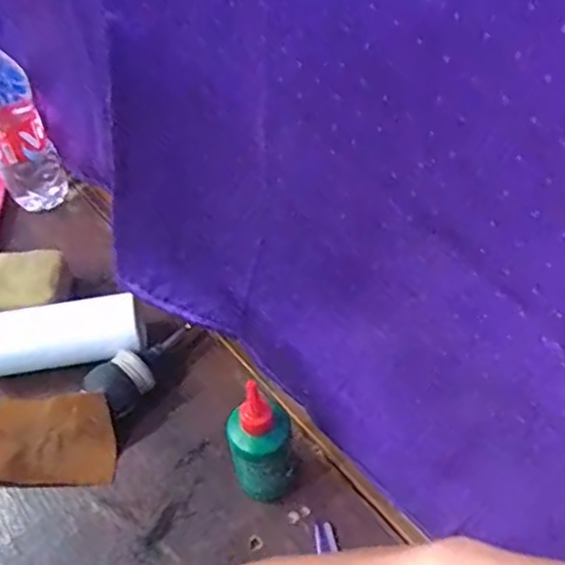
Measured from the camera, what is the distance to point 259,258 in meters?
0.43

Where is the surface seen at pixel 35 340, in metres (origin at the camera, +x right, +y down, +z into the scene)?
(-0.199, 0.048, 0.537)

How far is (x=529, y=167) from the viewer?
8.94 inches

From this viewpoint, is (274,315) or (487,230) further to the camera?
(274,315)

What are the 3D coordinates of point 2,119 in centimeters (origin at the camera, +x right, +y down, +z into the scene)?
(-25.6, -14.7, 62.8)

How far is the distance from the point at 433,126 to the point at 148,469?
13.35 inches

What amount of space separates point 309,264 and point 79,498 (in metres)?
0.25

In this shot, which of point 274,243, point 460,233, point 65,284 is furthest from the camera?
point 65,284

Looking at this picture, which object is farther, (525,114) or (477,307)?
(477,307)

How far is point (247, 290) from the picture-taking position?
45.4 centimetres

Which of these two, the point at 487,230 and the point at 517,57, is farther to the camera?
the point at 487,230

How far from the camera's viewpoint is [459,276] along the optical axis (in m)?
0.29

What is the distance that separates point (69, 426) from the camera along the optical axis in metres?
0.50

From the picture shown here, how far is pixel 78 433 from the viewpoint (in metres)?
0.50

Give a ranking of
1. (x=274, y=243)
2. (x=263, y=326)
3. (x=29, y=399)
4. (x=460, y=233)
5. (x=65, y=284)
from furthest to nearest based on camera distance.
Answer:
(x=65, y=284) > (x=29, y=399) > (x=263, y=326) > (x=274, y=243) > (x=460, y=233)

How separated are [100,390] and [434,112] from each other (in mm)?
337

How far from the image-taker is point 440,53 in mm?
234

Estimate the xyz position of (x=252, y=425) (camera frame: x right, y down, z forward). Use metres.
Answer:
(-0.018, 0.088, 0.405)

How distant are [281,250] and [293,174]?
6.9cm

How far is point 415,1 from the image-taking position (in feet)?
0.76

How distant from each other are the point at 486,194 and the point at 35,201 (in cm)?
54.4

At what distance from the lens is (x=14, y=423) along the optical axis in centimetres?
51.5

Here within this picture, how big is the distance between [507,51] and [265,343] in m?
0.29
